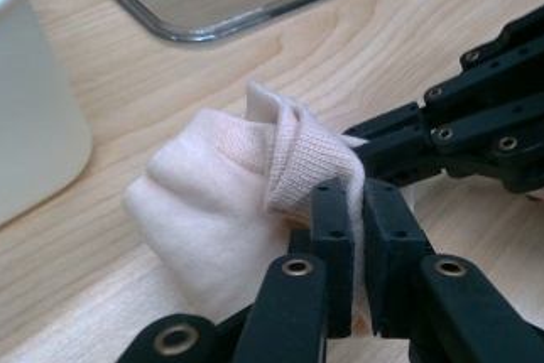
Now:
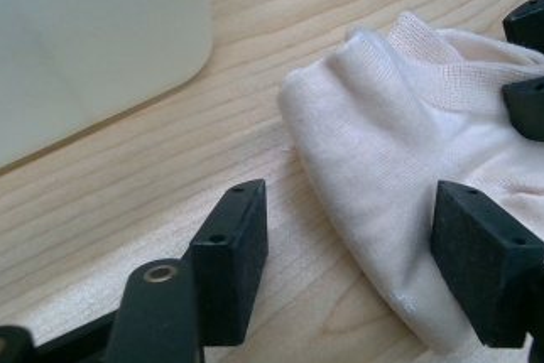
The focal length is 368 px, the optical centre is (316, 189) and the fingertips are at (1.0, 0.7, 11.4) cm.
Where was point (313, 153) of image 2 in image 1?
[155, 249]
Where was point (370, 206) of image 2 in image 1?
[209, 284]
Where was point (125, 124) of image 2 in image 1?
[9, 232]
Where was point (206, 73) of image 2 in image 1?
[90, 172]
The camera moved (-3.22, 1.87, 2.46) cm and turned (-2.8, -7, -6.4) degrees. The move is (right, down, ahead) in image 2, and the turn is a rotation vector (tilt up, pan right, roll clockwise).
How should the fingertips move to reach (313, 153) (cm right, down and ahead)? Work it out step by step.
Same point in image 1: (155, 249)
Lens distortion: small
Without the rotation = (155, 249) rotated by (2.8, 7, 6.4) degrees = (202, 214)
Shift in x = 202 - 313 = -111 px
Pixels from centre = 202 - 316 = -114 px
Depth = (focal length * move right - pixels from centre * move ahead) / shift = (368 * (-3.22) - (-114) * 2.46) / (-111) = (-1184.96 - (-280.44)) / (-111) = -904.52 / (-111) = 8.1 cm
Right of the camera = (x - centre x) * depth / focal length = (313 - 316) * 8.1 / 368 = -0.1 cm
Down from the camera = (y - centre y) * depth / focal length = (153 - 189) * 8.1 / 368 = -0.8 cm
Offset = (right, down, depth) - fingertips = (-0.1, -0.8, 8.1) - (1.0, 0.7, 11.4) = (-1.1, -1.5, -3.3) cm
Would the fingertips close on that exact spot? no
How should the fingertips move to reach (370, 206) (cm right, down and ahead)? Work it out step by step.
Same point in image 1: (209, 284)
Lens distortion: small
Without the rotation = (209, 284) rotated by (2.8, 7, 6.4) degrees = (249, 253)
Shift in x = 249 - 370 = -121 px
Pixels from centre = 249 - 316 = -67 px
Depth = (focal length * move right - pixels from centre * move ahead) / shift = (368 * (-3.22) - (-67) * 2.46) / (-121) = (-1184.96 - (-164.82)) / (-121) = -1020.14 / (-121) = 8.4 cm
Right of the camera = (x - centre x) * depth / focal length = (370 - 316) * 8.4 / 368 = 1.2 cm
Down from the camera = (y - centre y) * depth / focal length = (206 - 189) * 8.4 / 368 = 0.4 cm
Offset = (right, down, depth) - fingertips = (1.2, 0.4, 8.4) - (1.0, 0.7, 11.4) = (0.2, -0.3, -3.0) cm
Would the fingertips close on that exact spot? maybe
